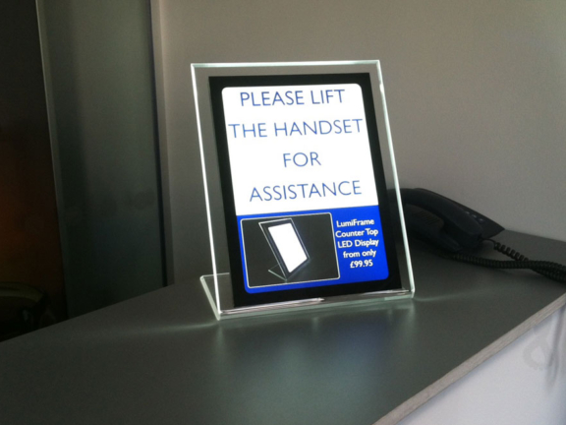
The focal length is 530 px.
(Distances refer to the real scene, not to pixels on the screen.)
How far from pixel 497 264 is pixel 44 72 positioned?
1.40 meters

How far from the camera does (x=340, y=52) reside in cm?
146

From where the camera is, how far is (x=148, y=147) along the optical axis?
2024mm

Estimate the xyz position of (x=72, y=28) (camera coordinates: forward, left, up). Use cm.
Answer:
(170, 67, 59)

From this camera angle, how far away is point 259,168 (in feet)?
2.86

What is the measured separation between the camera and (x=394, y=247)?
91cm

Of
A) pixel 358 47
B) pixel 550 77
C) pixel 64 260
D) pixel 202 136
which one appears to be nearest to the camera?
pixel 202 136

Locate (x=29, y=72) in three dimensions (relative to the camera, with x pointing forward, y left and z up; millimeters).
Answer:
(1593, 750, 415)

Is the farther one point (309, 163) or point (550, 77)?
point (550, 77)

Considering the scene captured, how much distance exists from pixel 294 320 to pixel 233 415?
0.83 ft

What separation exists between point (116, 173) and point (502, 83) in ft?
4.37

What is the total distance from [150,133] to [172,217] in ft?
1.10

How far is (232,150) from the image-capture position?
864 mm

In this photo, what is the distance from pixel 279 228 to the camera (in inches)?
33.8

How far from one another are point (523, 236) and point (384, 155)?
39 centimetres

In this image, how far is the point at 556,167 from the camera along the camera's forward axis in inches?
44.5

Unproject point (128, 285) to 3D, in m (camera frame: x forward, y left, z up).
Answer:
(2.03, 0.59, -0.28)

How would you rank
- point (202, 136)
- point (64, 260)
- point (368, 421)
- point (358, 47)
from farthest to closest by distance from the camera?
point (64, 260) > point (358, 47) > point (202, 136) > point (368, 421)

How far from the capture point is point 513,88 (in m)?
1.16

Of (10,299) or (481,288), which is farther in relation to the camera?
(10,299)

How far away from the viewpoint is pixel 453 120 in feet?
4.17

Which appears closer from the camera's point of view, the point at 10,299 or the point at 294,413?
the point at 294,413

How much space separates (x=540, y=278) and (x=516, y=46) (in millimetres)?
520
